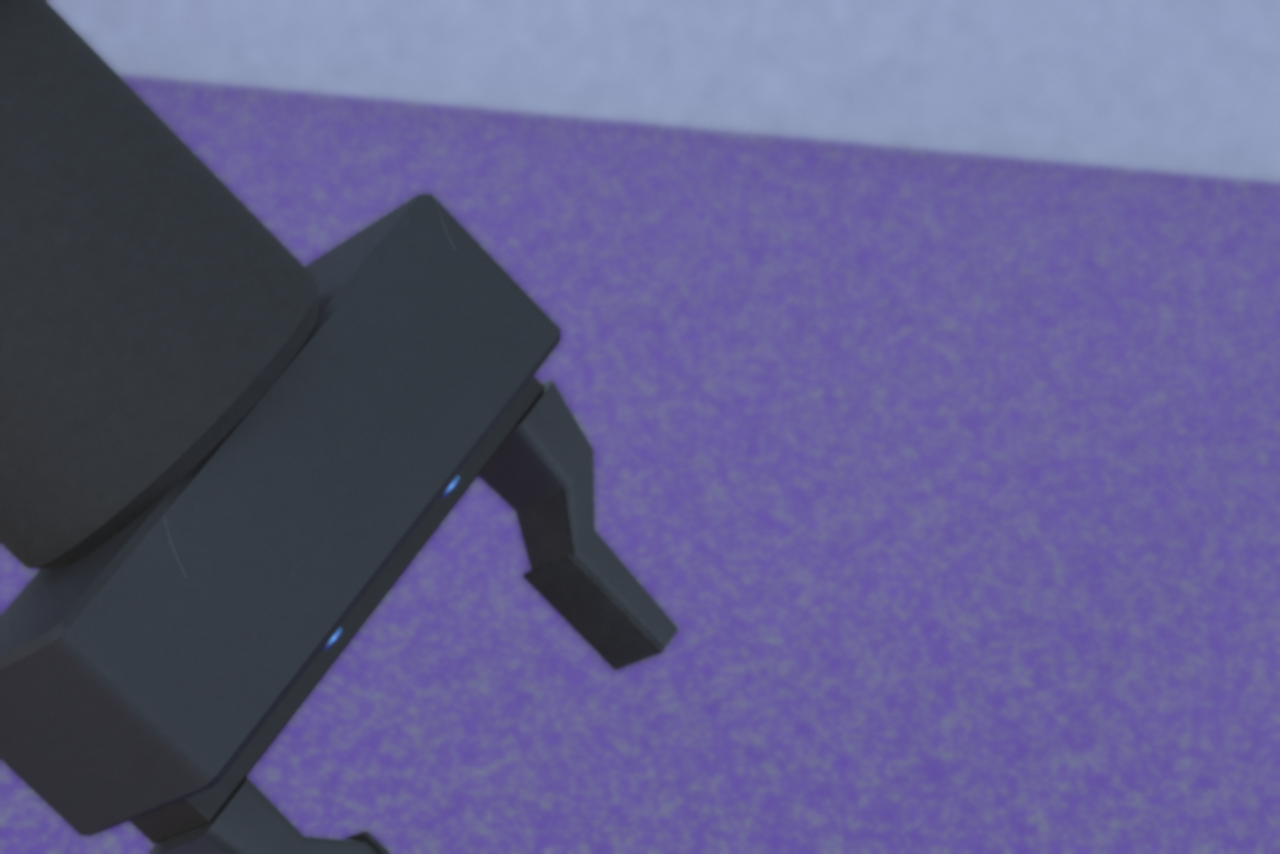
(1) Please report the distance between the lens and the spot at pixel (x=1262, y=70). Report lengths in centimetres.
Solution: 308cm
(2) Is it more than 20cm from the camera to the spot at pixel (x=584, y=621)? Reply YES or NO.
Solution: YES
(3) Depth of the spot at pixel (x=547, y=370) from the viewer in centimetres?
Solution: 267cm
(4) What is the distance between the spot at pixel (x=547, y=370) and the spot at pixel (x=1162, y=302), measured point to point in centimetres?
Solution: 56cm
